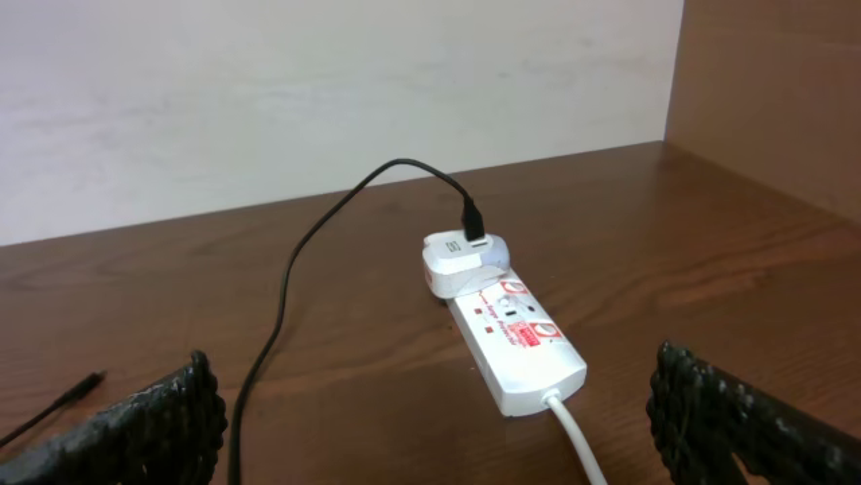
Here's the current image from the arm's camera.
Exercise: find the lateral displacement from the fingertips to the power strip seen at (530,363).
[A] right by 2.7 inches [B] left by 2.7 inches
[A]
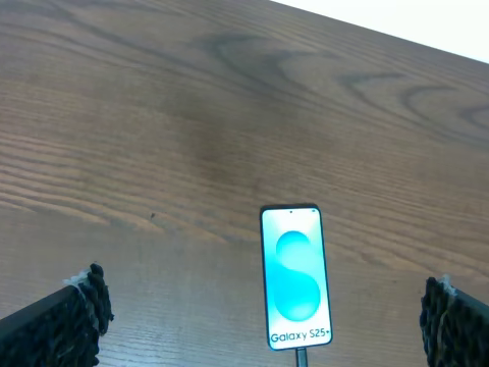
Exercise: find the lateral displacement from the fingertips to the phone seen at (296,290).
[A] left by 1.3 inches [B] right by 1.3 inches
[B]
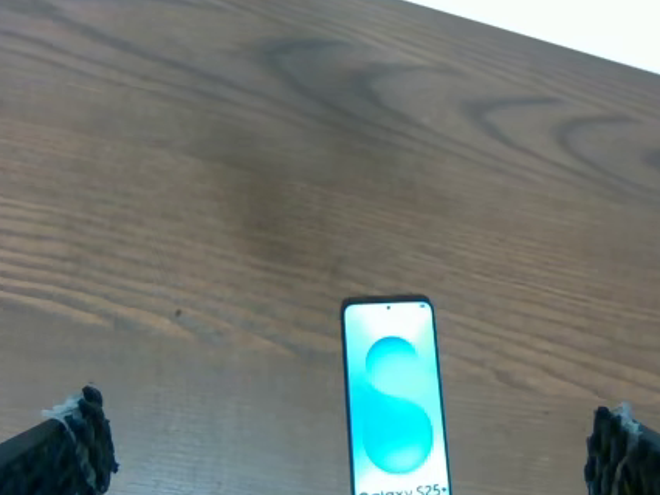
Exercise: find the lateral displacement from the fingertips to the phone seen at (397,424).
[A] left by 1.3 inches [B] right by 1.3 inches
[B]
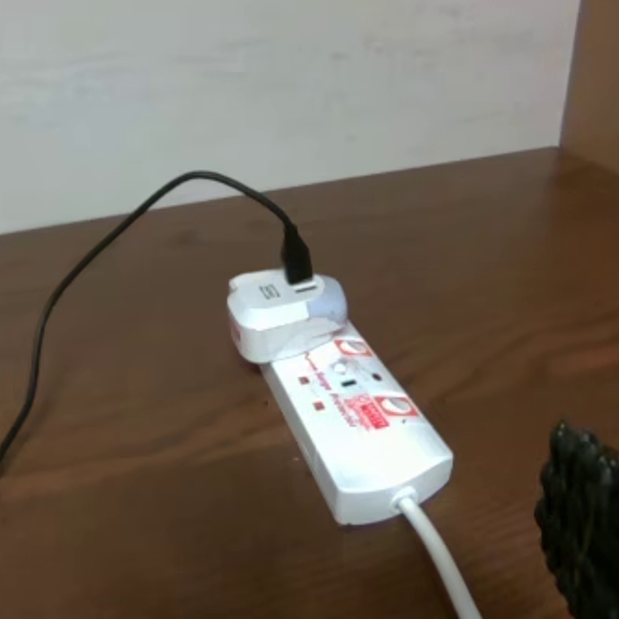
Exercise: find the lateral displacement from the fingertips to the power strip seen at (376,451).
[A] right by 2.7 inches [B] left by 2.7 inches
[A]
